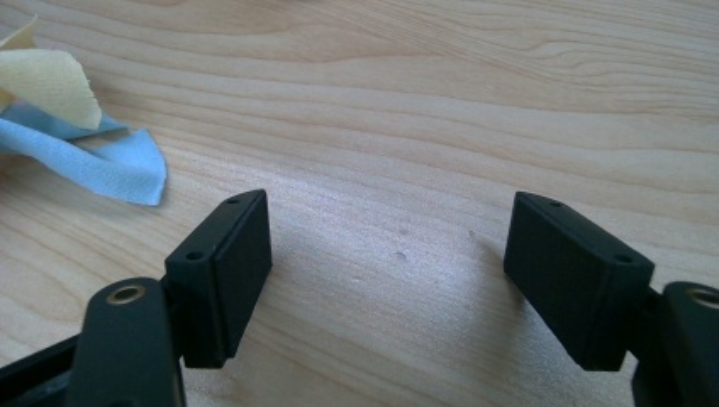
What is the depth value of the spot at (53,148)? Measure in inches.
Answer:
4.0 in.
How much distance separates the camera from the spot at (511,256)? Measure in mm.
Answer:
100 mm.
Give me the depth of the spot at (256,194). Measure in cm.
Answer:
8.9 cm.
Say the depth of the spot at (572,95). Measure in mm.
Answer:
135 mm.
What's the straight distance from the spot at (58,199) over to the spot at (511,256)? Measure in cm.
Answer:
13.7 cm.
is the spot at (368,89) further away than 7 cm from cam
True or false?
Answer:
True.
